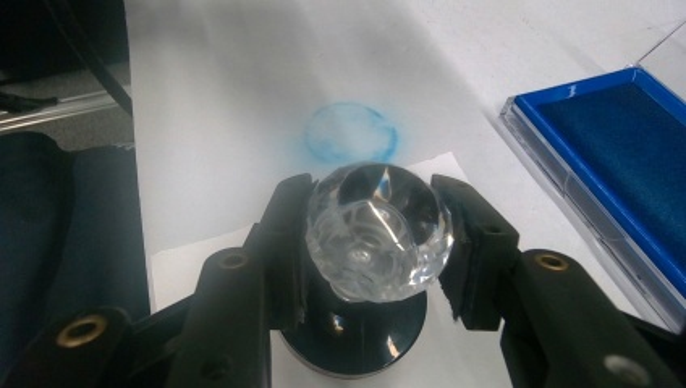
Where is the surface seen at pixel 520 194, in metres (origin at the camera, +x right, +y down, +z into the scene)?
(0.086, 0.001, 0.169)

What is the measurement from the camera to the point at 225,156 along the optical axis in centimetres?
17.6

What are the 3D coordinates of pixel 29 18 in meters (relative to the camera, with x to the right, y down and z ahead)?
(-0.882, -0.495, 0.990)

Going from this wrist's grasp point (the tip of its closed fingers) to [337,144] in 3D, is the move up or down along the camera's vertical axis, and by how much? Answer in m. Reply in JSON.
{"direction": "up", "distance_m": 0.032}

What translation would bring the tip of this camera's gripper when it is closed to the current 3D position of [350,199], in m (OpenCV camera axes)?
(-0.007, -0.005, -0.040)

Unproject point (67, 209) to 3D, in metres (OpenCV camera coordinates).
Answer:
(-0.157, 0.009, 0.199)

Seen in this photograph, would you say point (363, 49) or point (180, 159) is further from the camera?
point (363, 49)

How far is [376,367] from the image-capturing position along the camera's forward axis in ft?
0.34

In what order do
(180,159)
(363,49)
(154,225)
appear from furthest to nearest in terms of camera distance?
(363,49)
(180,159)
(154,225)

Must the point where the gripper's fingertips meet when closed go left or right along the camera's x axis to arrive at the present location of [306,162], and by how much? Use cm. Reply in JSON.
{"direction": "left", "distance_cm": 2.7}

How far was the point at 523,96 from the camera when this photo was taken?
183 mm

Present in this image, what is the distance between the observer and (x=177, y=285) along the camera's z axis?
0.461ft

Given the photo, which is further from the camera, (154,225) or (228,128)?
(228,128)

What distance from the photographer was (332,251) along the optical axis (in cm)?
6.9

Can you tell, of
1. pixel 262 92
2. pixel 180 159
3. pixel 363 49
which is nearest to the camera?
pixel 180 159

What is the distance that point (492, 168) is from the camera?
177mm

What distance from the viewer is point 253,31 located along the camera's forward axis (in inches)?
9.11

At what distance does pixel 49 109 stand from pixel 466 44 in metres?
1.29

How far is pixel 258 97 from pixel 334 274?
0.15 m

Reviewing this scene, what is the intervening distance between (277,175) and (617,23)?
0.879 feet

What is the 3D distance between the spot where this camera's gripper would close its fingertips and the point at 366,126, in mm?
88

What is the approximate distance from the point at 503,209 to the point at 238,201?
0.406 feet

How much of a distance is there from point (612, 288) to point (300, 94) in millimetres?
176

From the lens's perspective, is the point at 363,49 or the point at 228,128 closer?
the point at 228,128

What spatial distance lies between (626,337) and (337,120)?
0.16 meters

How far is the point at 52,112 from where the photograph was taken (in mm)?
1057

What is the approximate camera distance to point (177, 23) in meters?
0.23
